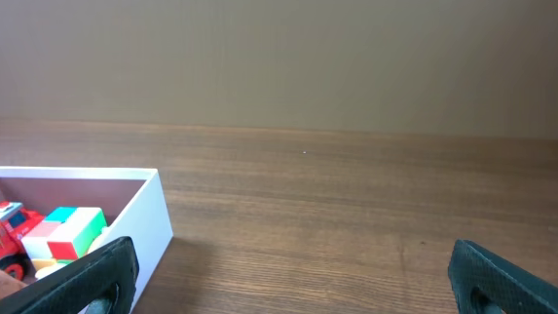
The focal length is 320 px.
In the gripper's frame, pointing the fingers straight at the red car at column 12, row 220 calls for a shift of 28 cm left and 13 cm down.
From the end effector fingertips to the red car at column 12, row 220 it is 35 cm.
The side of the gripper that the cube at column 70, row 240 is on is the left.
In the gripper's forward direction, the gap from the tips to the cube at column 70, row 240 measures 15 cm.
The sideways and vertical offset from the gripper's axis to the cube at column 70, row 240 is 21 cm left and 14 cm down.
